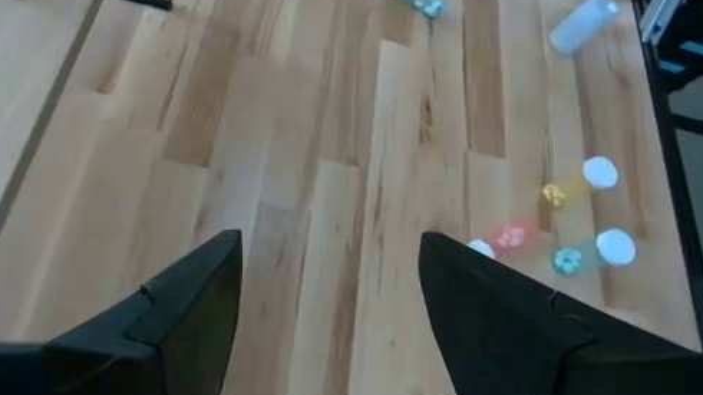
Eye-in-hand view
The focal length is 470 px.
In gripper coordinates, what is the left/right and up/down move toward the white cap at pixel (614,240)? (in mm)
right by 232; down by 113
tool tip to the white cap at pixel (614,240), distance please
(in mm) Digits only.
337
